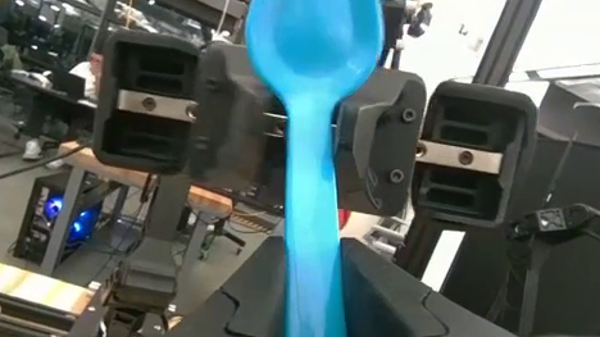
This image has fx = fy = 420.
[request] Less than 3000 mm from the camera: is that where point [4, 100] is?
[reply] No
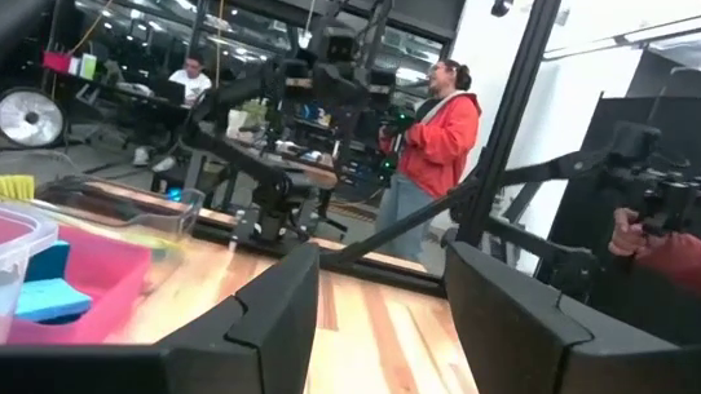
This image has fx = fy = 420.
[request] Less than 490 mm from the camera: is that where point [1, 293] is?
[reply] Yes
